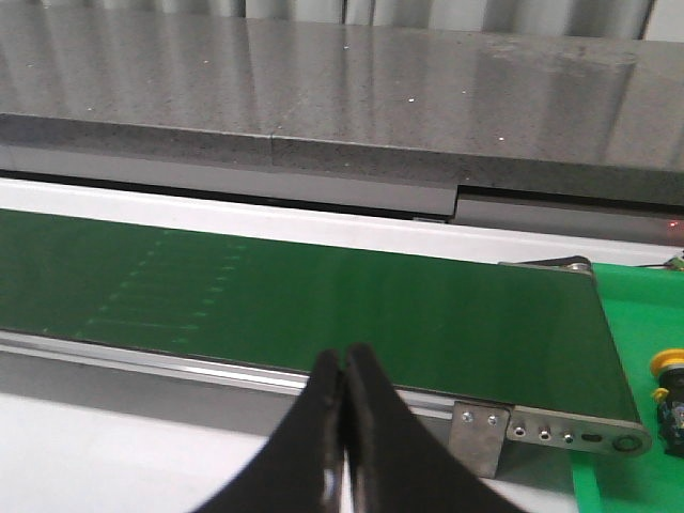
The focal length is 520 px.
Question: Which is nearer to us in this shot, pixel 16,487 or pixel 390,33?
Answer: Pixel 16,487.

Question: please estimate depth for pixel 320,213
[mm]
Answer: 655 millimetres.

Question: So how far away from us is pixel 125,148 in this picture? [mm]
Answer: 653 millimetres.

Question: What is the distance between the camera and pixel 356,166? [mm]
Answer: 608 millimetres.

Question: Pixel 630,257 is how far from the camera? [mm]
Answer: 579 millimetres.

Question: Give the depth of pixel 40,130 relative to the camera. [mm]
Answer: 663 millimetres.

